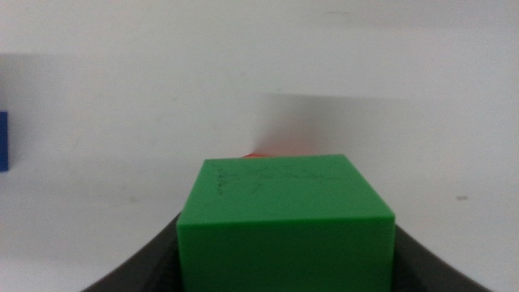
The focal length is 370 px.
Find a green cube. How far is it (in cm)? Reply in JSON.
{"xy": [285, 219], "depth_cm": 8.4}
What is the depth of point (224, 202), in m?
0.095
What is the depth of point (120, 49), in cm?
28.1
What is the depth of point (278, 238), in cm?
8.4
